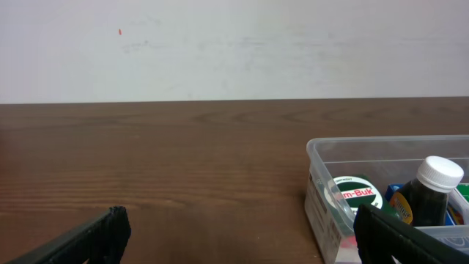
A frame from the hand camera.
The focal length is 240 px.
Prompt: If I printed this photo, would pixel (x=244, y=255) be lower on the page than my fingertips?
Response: Yes

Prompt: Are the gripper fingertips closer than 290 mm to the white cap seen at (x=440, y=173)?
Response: Yes

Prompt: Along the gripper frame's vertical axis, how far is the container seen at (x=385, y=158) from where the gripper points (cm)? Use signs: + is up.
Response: -8.8

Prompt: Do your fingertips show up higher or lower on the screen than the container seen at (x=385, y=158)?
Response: Lower

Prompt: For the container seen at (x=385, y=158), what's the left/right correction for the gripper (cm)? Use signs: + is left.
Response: -18.8

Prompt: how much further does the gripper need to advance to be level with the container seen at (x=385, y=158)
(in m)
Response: 0.183

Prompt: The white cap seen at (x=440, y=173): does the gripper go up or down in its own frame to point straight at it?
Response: down

